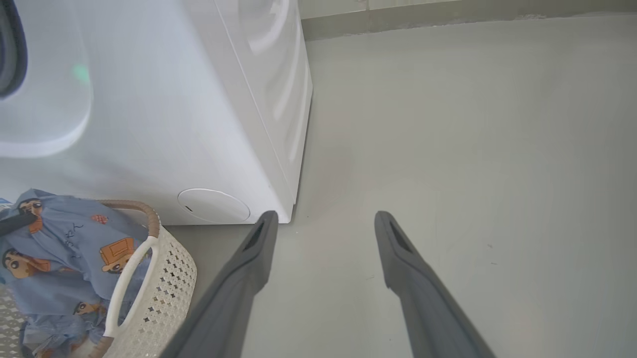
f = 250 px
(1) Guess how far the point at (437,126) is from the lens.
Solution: Approx. 504 millimetres.
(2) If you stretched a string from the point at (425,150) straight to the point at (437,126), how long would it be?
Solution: Approx. 77 millimetres.
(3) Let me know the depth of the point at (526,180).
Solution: Approx. 397 millimetres.
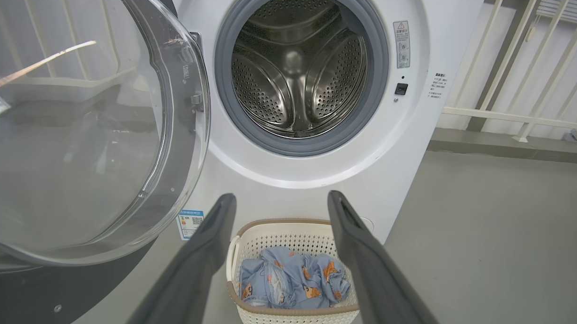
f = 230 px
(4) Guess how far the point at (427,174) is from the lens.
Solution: Approx. 1071 millimetres.
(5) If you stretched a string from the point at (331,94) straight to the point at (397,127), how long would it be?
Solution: Approx. 156 millimetres.
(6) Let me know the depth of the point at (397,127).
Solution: Approx. 488 millimetres.
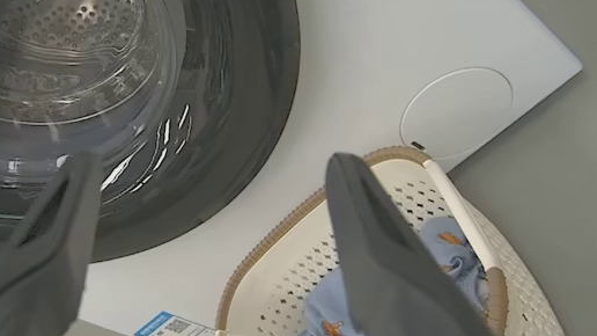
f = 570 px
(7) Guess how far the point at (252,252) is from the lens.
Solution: Approx. 610 millimetres.
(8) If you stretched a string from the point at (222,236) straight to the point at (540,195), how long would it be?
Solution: Approx. 301 millimetres.
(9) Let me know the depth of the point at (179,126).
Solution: Approx. 477 millimetres.
